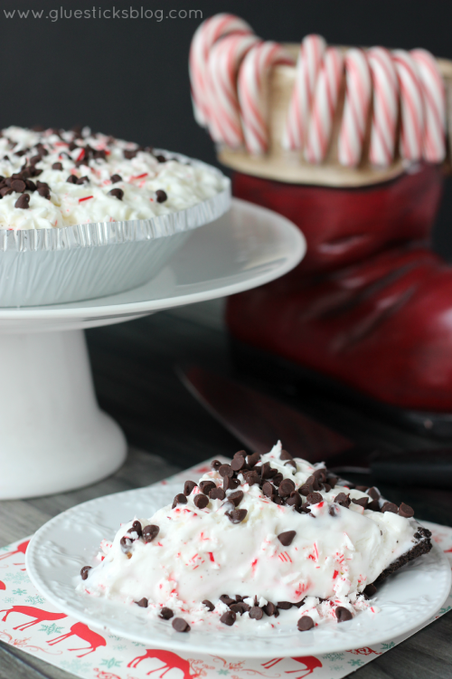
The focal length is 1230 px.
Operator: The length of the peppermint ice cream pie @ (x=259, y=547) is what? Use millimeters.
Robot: 127 mm
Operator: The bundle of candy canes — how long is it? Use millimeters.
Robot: 132 mm
